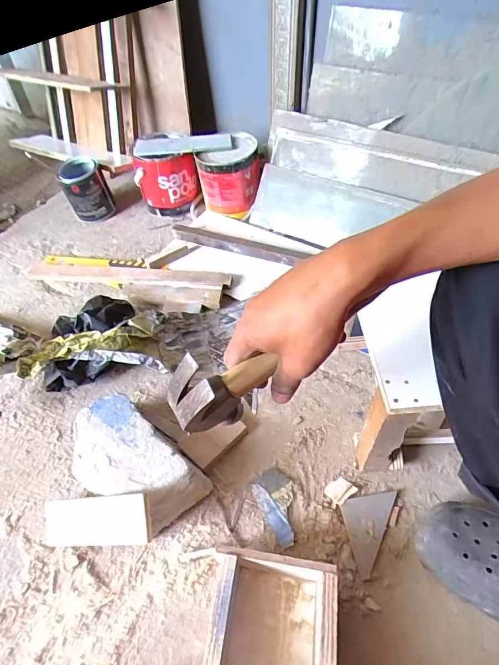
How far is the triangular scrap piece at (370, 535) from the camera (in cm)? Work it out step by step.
Endpoints: (392, 491), (362, 580)
Actual size: about 13.2 cm
Apparent size = sqrt((392 - 362)^2 + (580 - 491)^2) = 94 px
Focal length: about 410 px
Depth = focal length * actual size / apparent size = 410 * 13.2 / 94 = 57.6 cm
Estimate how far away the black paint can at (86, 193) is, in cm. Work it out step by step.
Endpoints: (73, 157), (99, 221)
Actual size: about 18.0 cm
Apparent size = sqrt((99 - 73)^2 + (221 - 157)^2) = 69 px
Depth = focal length * actual size / apparent size = 410 * 18.0 / 69 = 107.0 cm
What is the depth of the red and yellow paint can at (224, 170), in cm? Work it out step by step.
Endpoints: (239, 131), (239, 219)
Actual size: about 22.1 cm
Apparent size = 219 - 131 = 88 px
Depth = focal length * actual size / apparent size = 410 * 22.1 / 88 = 103.0 cm
